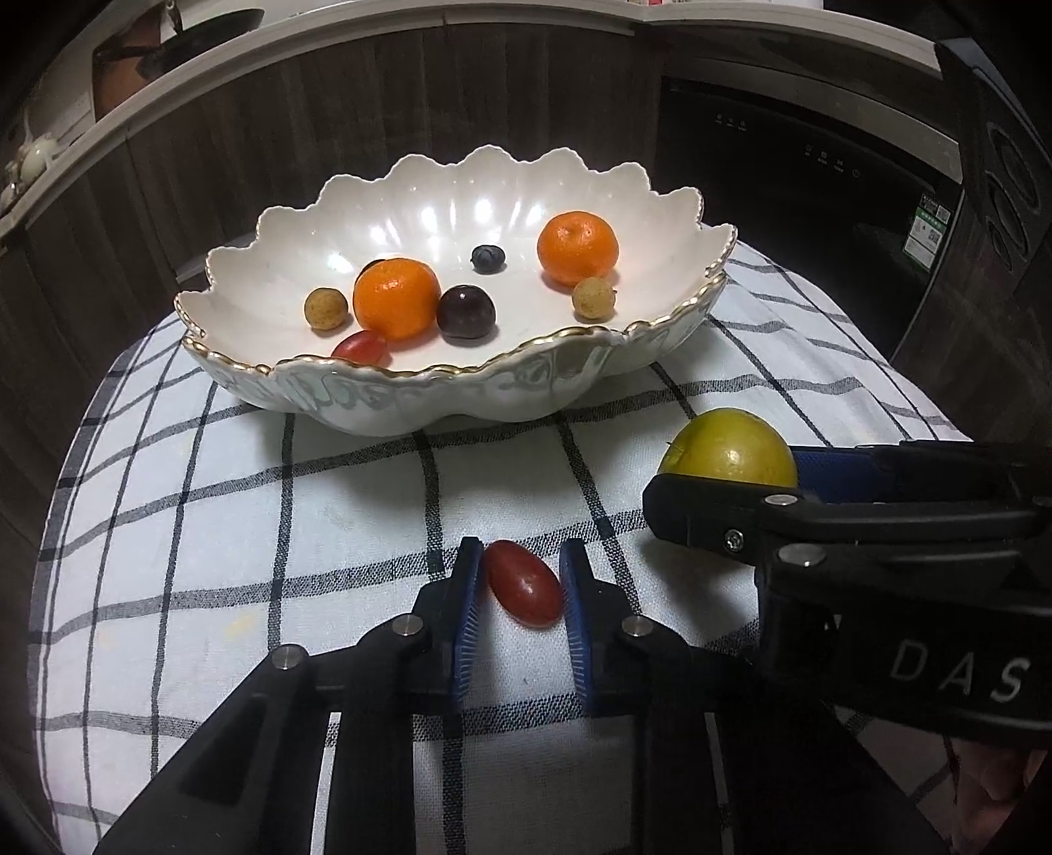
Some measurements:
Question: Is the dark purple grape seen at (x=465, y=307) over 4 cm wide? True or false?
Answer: false

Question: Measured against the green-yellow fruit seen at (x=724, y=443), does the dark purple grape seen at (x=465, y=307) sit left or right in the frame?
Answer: left

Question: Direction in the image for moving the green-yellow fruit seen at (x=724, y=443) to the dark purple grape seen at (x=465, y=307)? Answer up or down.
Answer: up

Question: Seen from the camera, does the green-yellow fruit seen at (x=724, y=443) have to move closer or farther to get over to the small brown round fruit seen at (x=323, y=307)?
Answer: farther

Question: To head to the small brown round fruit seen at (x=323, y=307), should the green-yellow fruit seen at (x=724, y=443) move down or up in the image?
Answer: up

